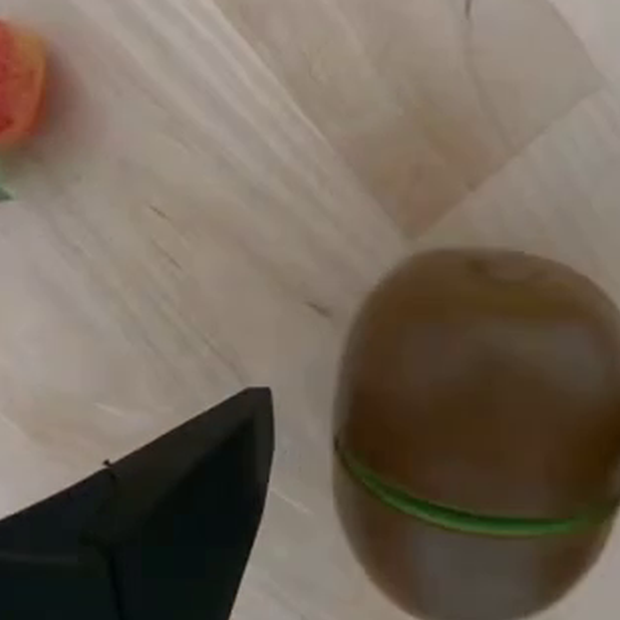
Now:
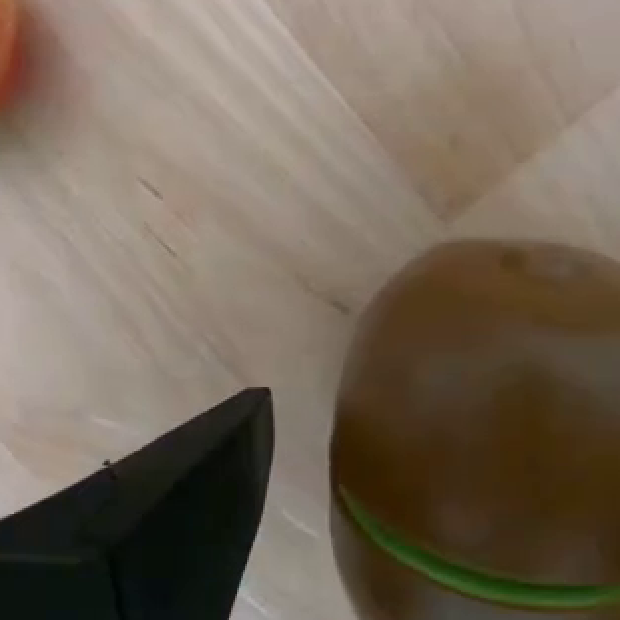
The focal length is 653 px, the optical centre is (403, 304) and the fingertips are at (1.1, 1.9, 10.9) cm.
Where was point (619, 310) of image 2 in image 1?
[566, 305]
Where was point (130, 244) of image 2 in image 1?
[139, 256]
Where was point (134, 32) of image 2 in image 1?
[148, 82]
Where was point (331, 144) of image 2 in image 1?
[314, 174]
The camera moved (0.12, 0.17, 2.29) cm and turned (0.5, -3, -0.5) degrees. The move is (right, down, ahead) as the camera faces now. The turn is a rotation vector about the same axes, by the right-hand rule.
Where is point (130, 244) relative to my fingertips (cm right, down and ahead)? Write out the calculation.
In image 1: (139, 256)
Lens distortion: small
Corrected for the turn = (139, 256) rotated by (-0.5, 3, 0.5) degrees = (179, 260)
Disparity in x = 179 - 130 = 49 px
Pixels from centre = 179 - 403 = -224 px
Depth = (focal length × move right - pixels from centre × move ahead) / disparity = (653 × 0.12 - (-224) × 2.29) / 49 = (78.36 - (-512.96)) / 49 = 591.32 / 49 = 12.1 cm
Right of the camera = (x - centre x) × depth / focal length = (130 - 403) × 12.1 / 653 = -5.1 cm
Down from the camera = (y - centre y) × depth / focal length = (244 - 304) × 12.1 / 653 = -1.1 cm
Offset = (right, down, depth) - fingertips = (-5.1, -1.1, 12.1) - (1.1, 1.9, 10.9) = (-6.2, -3.0, 1.2) cm
If I closed now, would that point be between the fingertips? no
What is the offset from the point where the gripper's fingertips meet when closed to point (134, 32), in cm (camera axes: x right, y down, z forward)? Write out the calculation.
In image 1: (148, 82)
Lens distortion: small
Corrected for the turn = (148, 82) rotated by (-0.5, 3, 0.5) degrees = (189, 90)
Disparity in y = 90 - 32 = 58 px
Pixels from centre = 90 - 304 = -214 px
Depth = (focal length × move down - pixels from centre × move ahead) / disparity = (653 × 0.17 - (-214) × 2.29) / 58 = (111.01 - (-490.06)) / 58 = 601.07 / 58 = 10.4 cm
Right of the camera = (x - centre x) × depth / focal length = (134 - 403) × 10.4 / 653 = -4.3 cm
Down from the camera = (y - centre y) × depth / focal length = (32 - 304) × 10.4 / 653 = -4.3 cm
Offset = (right, down, depth) - fingertips = (-4.3, -4.3, 10.4) - (1.1, 1.9, 10.9) = (-5.4, -6.2, -0.5) cm
If I closed now, would that point be between the fingertips? no
